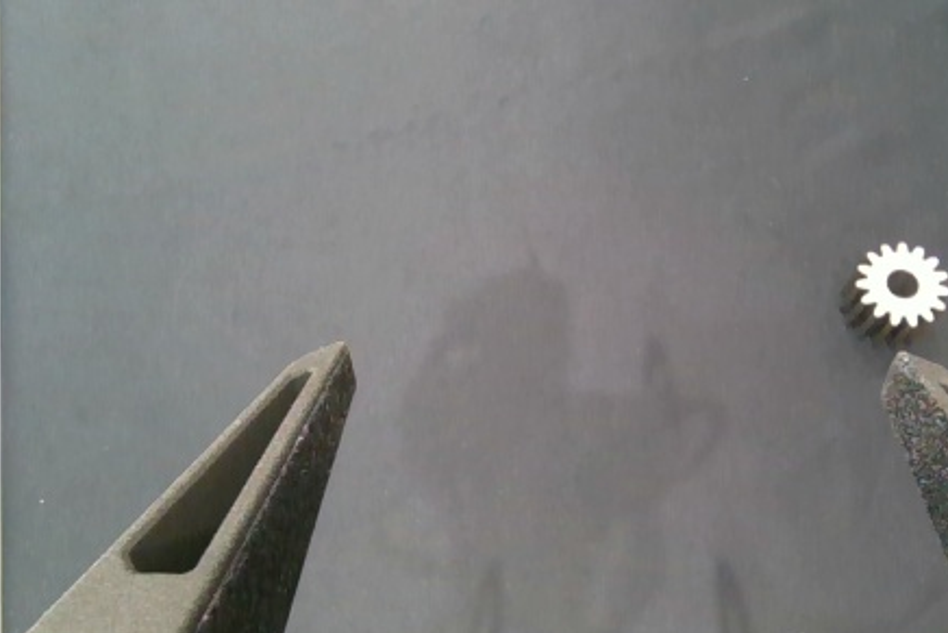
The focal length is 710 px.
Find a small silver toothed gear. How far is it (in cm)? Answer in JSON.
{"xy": [896, 292], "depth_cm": 33.5}
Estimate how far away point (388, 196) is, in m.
0.379
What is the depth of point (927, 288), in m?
0.323
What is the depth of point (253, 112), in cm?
39.8
